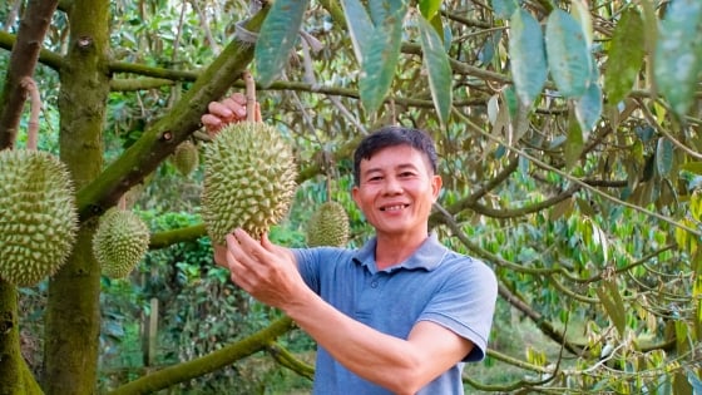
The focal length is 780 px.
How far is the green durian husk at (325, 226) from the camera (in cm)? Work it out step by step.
Opposite edges: (328, 200), (328, 246)
Real size ≈ 11.7 cm
Size in pixels = 246 − 200 = 46 px
Depth = focal length × real size ÷ size in pixels = 780 × 11.7 ÷ 46 = 198.4 cm
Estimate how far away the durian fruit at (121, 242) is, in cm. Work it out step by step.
Opposite edges: (116, 206), (116, 278)
Real size ≈ 15.7 cm
Size in pixels = 278 − 206 = 72 px
Depth = focal length × real size ÷ size in pixels = 780 × 15.7 ÷ 72 = 170.1 cm
